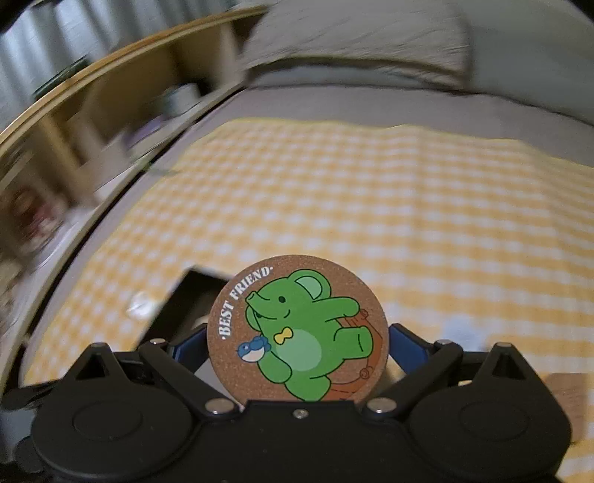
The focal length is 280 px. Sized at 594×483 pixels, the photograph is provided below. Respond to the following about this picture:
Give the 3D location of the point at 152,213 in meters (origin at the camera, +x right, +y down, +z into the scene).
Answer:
(-0.270, -0.079, 0.438)

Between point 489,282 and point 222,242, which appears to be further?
point 222,242

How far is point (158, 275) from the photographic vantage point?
1.136ft

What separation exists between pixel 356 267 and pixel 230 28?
0.91m

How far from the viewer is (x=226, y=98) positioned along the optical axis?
77.6cm

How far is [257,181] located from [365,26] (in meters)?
0.57

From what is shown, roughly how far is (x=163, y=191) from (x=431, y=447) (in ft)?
1.82

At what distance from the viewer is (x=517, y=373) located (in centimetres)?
6.2

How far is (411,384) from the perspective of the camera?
63 mm

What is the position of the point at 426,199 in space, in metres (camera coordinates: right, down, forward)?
(0.177, -0.082, 0.362)

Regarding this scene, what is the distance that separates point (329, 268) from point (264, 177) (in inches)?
14.50

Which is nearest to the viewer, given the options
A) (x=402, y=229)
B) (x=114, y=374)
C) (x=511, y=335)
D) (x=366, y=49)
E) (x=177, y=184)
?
(x=114, y=374)

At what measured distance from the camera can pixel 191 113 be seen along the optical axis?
2.232 ft

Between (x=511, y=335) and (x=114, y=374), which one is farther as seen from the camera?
(x=511, y=335)

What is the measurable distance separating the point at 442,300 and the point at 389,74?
2.205 feet

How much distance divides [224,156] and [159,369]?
0.53 metres

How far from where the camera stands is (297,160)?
0.48 meters

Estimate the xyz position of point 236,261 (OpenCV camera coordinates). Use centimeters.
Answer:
(-8.5, 0.5, 34.9)

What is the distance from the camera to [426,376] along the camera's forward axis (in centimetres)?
6.6

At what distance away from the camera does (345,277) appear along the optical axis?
0.13 m

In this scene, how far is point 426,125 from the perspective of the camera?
0.49m

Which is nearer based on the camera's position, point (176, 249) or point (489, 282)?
point (489, 282)

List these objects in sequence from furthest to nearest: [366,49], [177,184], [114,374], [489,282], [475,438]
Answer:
[366,49] → [177,184] → [489,282] → [114,374] → [475,438]
